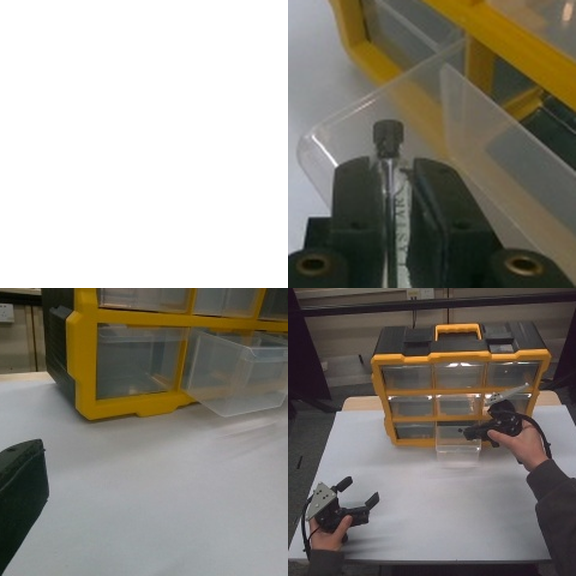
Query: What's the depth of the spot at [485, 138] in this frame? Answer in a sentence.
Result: The picture puts the spot at [485, 138] at a depth of 21.2 centimeters.
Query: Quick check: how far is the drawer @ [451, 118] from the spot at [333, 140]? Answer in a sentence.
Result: Measured in 3D, the distance from the drawer @ [451, 118] to the spot at [333, 140] is 6.7 centimeters.
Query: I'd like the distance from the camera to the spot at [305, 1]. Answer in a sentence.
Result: Relative to the camera, the spot at [305, 1] sits at a depth of 41.2 centimeters.
